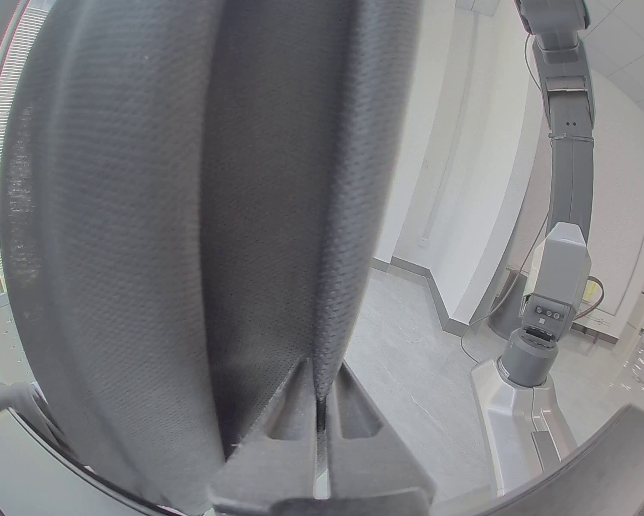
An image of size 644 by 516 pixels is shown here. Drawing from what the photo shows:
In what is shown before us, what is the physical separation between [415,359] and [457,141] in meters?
1.70

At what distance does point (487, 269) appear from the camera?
113.0cm

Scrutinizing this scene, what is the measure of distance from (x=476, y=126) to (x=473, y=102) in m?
0.23

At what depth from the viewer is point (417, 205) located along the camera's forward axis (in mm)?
1796

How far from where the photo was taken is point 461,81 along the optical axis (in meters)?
1.43

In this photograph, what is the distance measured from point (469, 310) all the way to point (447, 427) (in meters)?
0.76

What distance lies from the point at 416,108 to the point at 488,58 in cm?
100.1

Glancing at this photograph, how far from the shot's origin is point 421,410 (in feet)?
2.46

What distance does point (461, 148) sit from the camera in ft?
5.15

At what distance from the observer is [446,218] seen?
5.718 feet

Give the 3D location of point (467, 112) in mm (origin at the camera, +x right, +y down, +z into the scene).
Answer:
(1252, -1199, 1485)

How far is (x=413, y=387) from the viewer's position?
84.0cm

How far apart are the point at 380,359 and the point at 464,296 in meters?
0.69

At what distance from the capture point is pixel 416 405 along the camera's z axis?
765mm

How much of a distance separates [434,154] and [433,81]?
1.996 feet

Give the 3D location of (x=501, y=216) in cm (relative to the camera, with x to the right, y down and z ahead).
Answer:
(100.0, -20.9, 104.7)

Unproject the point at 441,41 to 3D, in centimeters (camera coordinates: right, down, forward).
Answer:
(102.9, -177.3, 124.1)

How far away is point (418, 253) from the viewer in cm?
188.7
